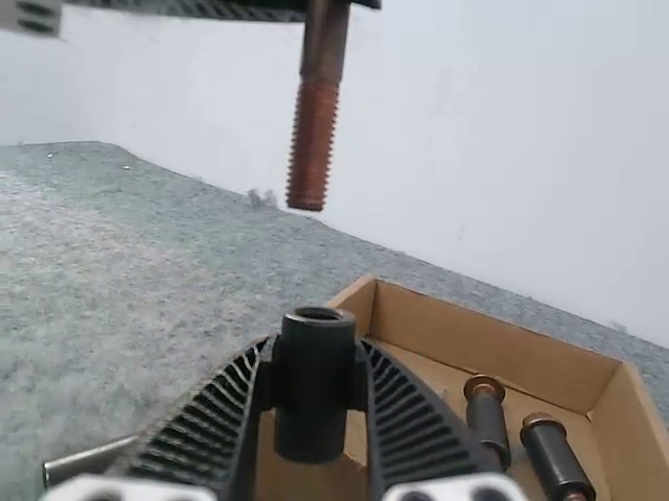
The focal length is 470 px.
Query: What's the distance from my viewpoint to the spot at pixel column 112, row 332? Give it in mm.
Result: 289 mm.
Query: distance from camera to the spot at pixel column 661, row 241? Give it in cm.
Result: 36.2 cm.
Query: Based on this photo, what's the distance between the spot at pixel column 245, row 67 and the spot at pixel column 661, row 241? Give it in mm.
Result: 418 mm.
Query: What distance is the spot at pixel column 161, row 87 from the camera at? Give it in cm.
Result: 57.5 cm.
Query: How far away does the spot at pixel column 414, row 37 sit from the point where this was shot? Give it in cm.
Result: 41.2 cm.
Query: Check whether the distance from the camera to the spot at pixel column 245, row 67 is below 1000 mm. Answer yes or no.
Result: Yes.
